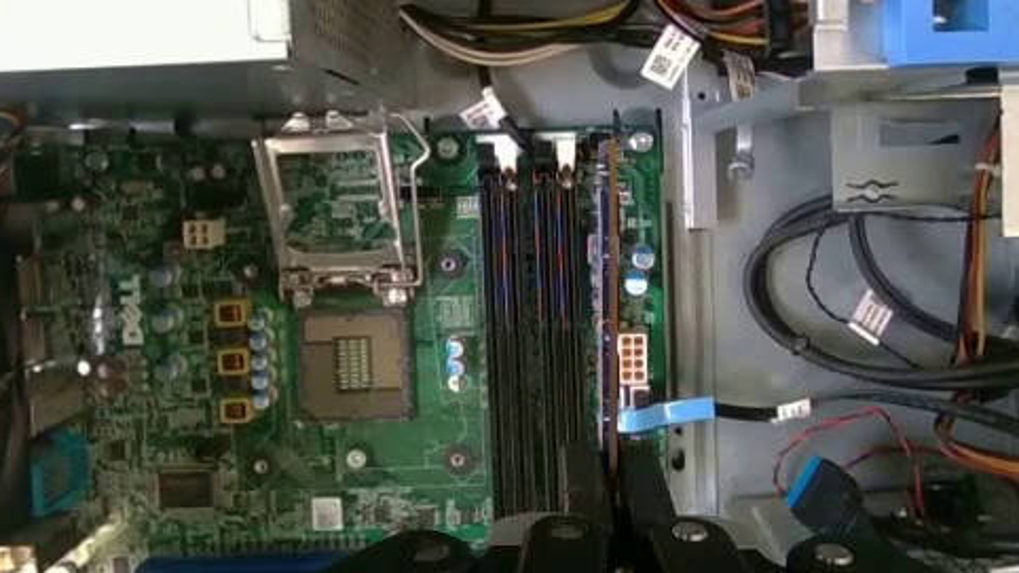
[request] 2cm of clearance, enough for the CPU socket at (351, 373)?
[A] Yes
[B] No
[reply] B
